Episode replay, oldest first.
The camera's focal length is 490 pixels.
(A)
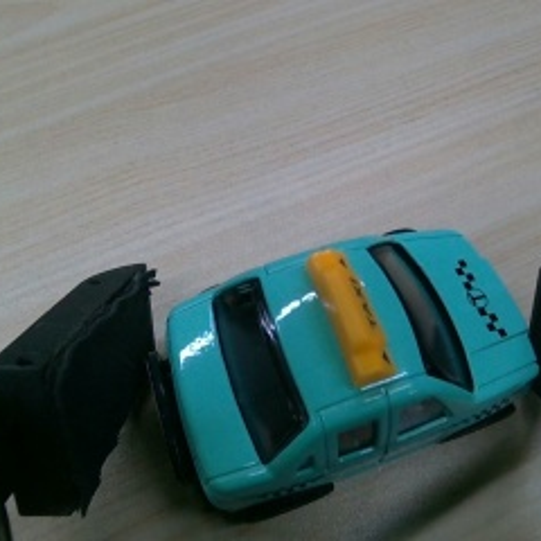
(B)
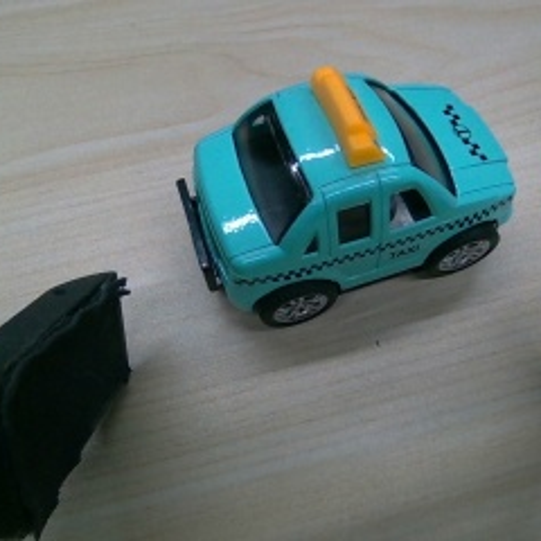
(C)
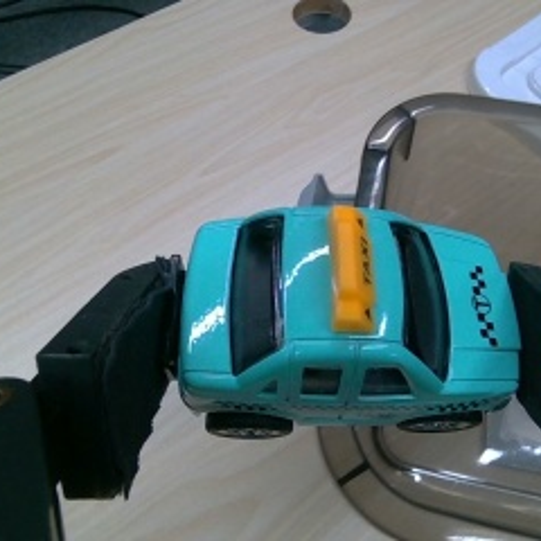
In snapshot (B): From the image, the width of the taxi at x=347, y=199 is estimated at 3.7 centimeters.
